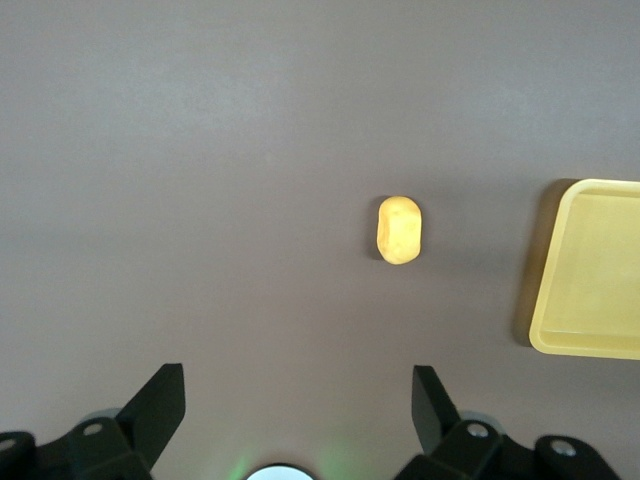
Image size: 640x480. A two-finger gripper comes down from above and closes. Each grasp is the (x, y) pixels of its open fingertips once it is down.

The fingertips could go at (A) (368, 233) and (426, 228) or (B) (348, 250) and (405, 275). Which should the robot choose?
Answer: A

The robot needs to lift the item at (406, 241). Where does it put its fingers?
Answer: [[372, 230], [424, 229]]

